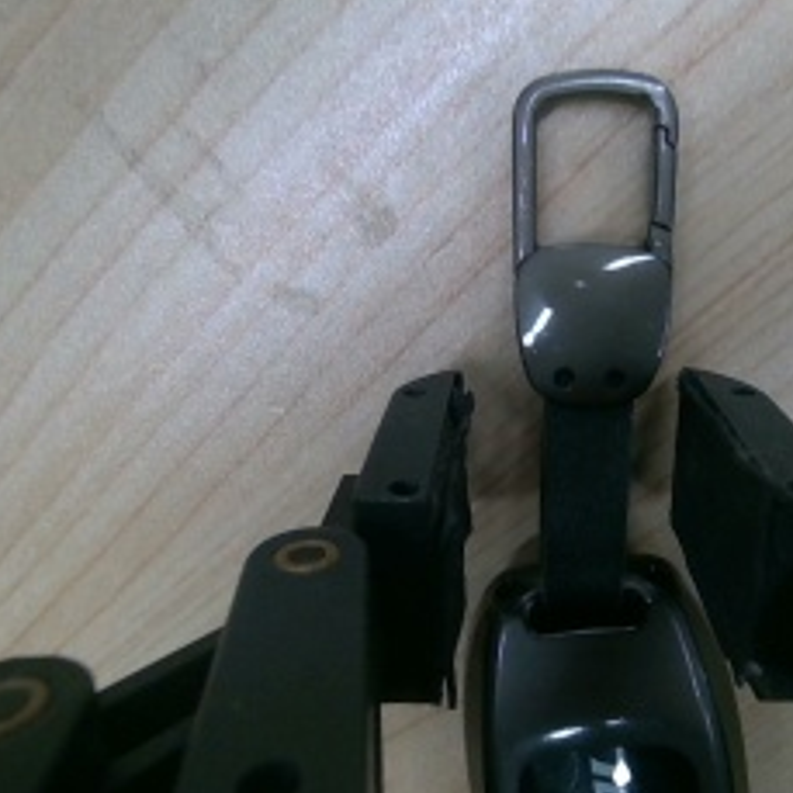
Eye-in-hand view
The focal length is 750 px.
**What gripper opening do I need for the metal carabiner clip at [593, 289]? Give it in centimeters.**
2.1 cm

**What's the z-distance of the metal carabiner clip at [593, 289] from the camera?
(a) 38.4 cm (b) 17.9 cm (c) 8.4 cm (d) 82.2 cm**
c

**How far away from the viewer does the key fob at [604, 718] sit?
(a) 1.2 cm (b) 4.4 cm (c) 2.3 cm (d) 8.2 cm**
d

